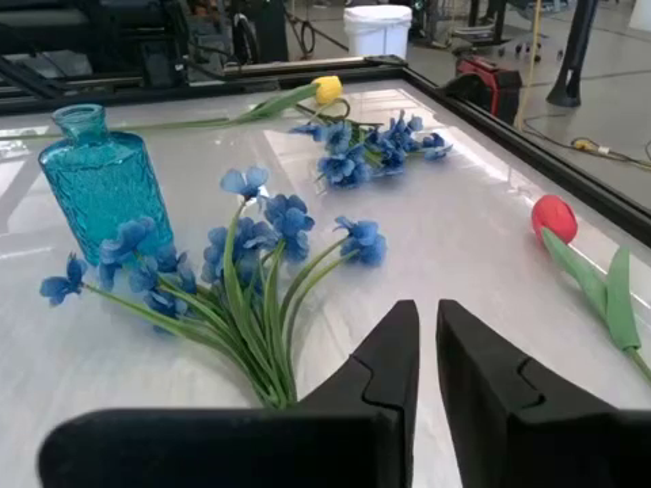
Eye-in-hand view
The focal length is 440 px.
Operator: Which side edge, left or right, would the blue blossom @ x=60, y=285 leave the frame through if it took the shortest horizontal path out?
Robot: left
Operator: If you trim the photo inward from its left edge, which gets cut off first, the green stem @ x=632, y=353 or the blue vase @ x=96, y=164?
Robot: the blue vase
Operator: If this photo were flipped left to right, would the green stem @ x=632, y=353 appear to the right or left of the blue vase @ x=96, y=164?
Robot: left
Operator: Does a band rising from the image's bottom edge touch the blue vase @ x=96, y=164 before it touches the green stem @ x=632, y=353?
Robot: no
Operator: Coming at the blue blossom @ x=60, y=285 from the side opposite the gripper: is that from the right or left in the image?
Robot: left
